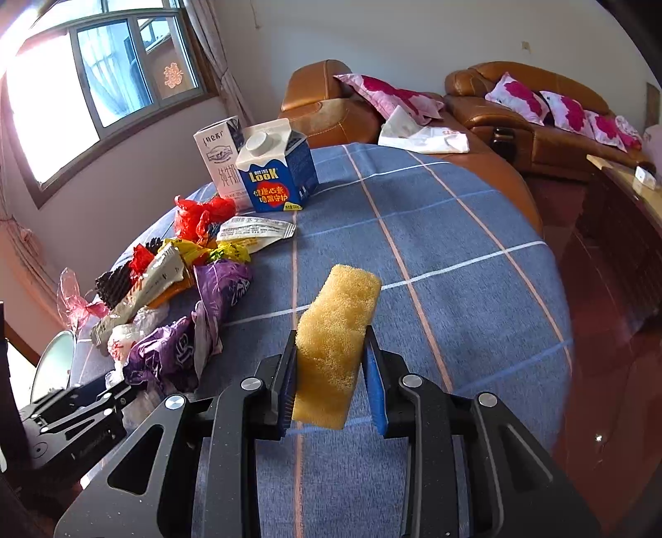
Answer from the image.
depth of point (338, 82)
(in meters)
approx. 1.067 meters
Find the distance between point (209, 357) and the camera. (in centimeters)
approx. 17.8 centimeters
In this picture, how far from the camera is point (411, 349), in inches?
approx. 5.9 inches
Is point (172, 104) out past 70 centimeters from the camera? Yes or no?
yes
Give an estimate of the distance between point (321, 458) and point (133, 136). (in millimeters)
approx. 1829 millimeters
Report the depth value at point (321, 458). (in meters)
approx. 0.113 meters
